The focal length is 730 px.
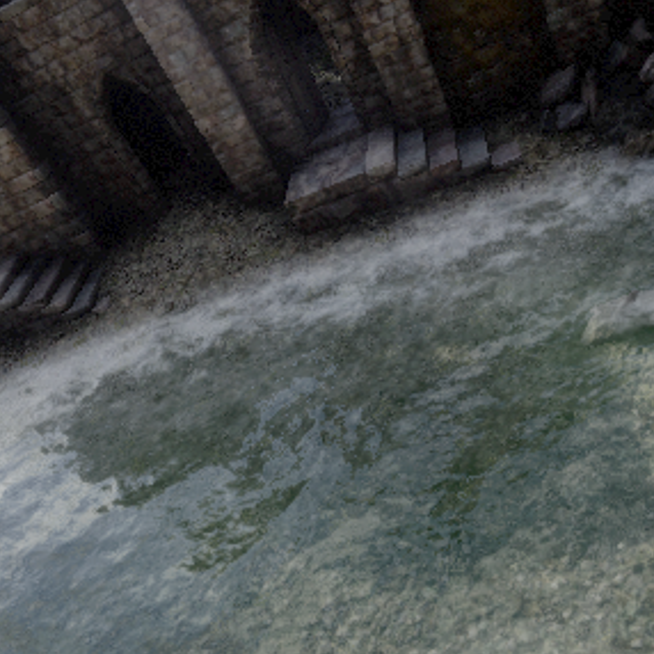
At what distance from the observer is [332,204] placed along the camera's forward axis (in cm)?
1933

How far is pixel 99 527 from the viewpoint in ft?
50.6

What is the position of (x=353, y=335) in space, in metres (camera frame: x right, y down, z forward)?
(0.67, 0.26, 16.64)

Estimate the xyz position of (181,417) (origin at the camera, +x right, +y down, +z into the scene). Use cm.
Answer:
(-325, 217, 1714)

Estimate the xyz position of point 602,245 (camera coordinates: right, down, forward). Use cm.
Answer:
(593, -167, 1535)

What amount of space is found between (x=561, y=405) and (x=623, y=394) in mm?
1066

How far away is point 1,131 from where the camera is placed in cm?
2123

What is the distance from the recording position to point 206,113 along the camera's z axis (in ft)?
66.8

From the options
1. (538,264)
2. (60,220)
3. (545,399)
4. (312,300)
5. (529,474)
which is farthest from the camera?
(60,220)

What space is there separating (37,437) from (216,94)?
32.2ft

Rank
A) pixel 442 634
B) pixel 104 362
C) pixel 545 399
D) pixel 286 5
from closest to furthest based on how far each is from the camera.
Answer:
pixel 442 634 < pixel 545 399 < pixel 104 362 < pixel 286 5

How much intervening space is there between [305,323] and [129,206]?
8.69 metres

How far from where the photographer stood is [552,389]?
1290 cm

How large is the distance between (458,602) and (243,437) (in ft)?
21.8

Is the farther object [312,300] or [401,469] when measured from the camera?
[312,300]

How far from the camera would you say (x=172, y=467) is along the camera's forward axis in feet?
52.2

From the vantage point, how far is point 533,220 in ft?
55.0

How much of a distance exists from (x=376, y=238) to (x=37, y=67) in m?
10.4

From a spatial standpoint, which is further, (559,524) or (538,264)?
(538,264)

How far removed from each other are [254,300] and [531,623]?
11.6 m

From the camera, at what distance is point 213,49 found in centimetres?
1977

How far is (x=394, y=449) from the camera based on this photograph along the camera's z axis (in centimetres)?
1347

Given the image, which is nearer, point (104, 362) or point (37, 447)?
point (37, 447)
